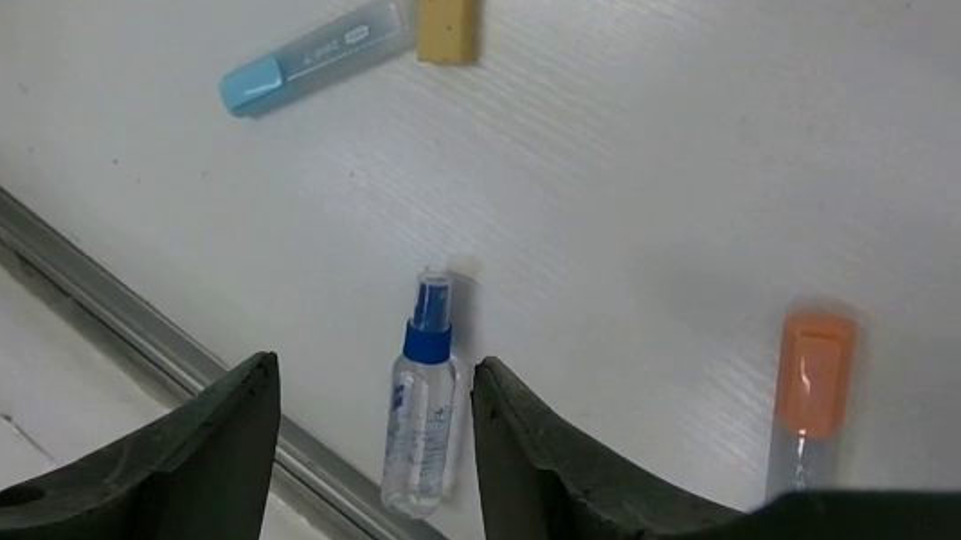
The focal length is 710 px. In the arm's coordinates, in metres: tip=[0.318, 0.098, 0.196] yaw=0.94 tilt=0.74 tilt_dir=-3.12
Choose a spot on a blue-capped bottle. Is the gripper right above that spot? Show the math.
Blue-capped bottle: pixel (423, 373)
Where the gripper would land: (596, 213)
Error right in the picture ≈ -0.071 m
Error up in the picture ≈ -0.081 m
Picture right, in the arm's axes = (cos(yaw), sin(yaw)) = (cos(0.94), sin(0.94)) = (0.590, 0.808)
Picture up, in the arm's axes = (-sin(yaw), cos(yaw)) = (-0.808, 0.590)
Move = error right × picture right + error up × picture up = -0.071 × (0.590, 0.808) + (-0.081) × (-0.808, 0.590) = (0.024, -0.105) m
New position = tip + move = (0.318, 0.098) + (0.024, -0.105) = (0.342, -0.007) m
Length of the move = √(0.024² + (-0.105)²) = 0.108 m
Lined up (within 0.02 m)? 0.108 ≥ 0.02, so no
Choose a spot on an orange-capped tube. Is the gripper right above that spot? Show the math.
Orange-capped tube: pixel (819, 339)
Where the gripper would land: (596, 213)
Error right in the picture ≈ 0.089 m
Error up in the picture ≈ -0.035 m
Picture right, in the arm's axes = (cos(yaw), sin(yaw)) = (cos(0.94), sin(0.94)) = (0.590, 0.808)
Picture up, in the arm's axes = (-sin(yaw), cos(yaw)) = (-0.808, 0.590)
Move = error right × picture right + error up × picture up = 0.089 × (0.590, 0.808) + (-0.035) × (-0.808, 0.590) = (0.081, 0.051) m
New position = tip + move = (0.318, 0.098) + (0.081, 0.051) = (0.399, 0.149) m
Length of the move = √(0.081² + 0.051²) = 0.096 m
Lined up (within 0.02 m)? 0.096 ≥ 0.02, so no
